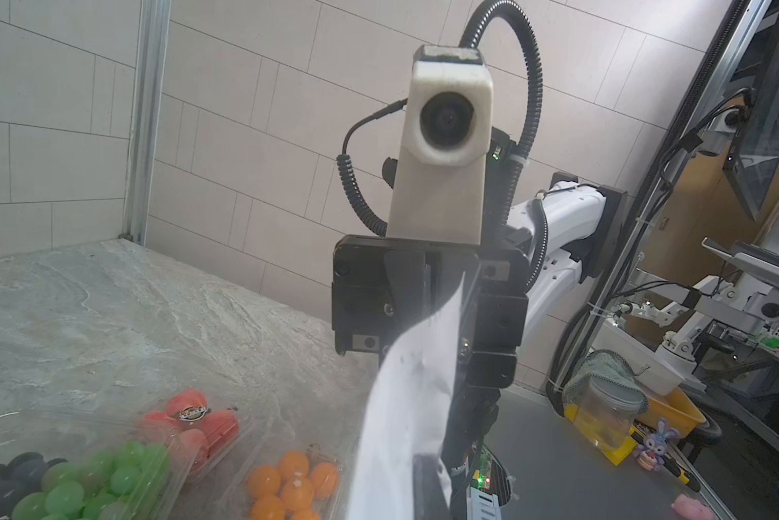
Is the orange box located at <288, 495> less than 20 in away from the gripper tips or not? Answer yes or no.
Yes

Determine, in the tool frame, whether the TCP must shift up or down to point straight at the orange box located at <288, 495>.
Down

